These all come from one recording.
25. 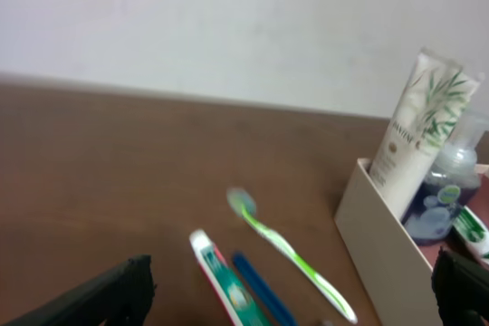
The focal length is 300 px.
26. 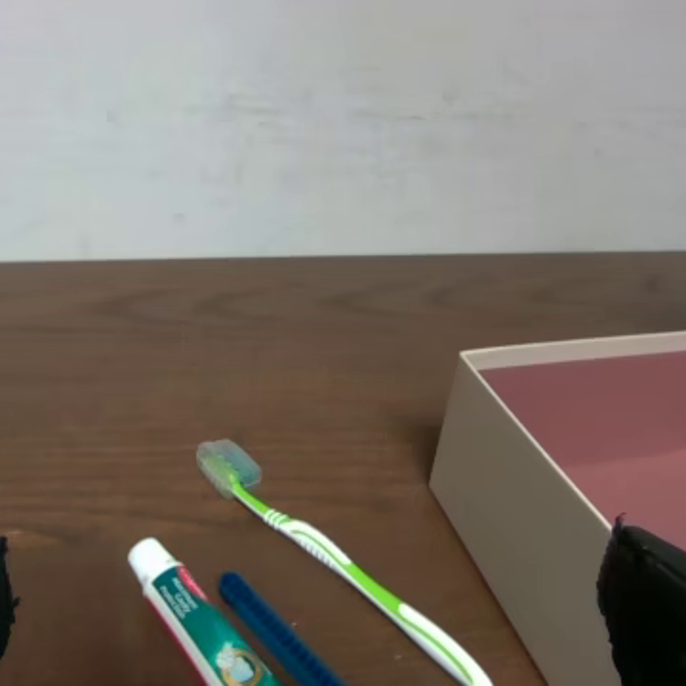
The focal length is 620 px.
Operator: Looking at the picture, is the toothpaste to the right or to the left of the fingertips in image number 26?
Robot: left
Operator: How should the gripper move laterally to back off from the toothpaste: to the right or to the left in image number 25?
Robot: left
